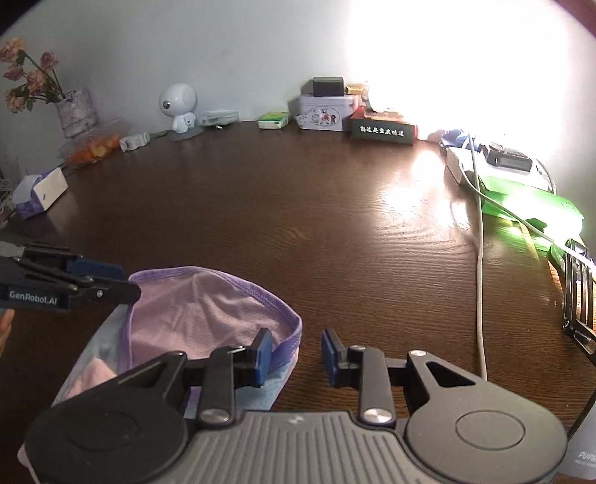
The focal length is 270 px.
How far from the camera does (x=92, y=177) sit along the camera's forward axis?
0.493m

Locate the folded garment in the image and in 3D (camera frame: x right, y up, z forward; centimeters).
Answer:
(209,313), at (-6.2, -3.1, 18.6)

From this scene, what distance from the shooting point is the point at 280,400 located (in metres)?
0.143

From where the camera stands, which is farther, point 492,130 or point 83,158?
point 83,158

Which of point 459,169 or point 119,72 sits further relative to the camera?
point 119,72

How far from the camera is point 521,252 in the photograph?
0.685ft

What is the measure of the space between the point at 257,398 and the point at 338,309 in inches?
3.42

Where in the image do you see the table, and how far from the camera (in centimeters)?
(298, 223), 26.5 centimeters

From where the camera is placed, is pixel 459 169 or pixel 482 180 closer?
pixel 482 180

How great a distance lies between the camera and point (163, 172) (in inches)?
16.05

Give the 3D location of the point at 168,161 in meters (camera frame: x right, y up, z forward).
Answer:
(-0.239, 0.199, 0.445)

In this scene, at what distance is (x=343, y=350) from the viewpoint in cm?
10.1

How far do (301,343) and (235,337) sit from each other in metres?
0.042

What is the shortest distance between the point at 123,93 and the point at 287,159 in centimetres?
65.3

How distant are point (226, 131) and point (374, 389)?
578 mm

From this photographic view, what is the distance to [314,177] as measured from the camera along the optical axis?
0.328m

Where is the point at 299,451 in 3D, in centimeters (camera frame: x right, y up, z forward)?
(0.0, -3.6, 4.6)

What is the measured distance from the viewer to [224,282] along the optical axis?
0.209m

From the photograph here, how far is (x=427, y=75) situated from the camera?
368 millimetres
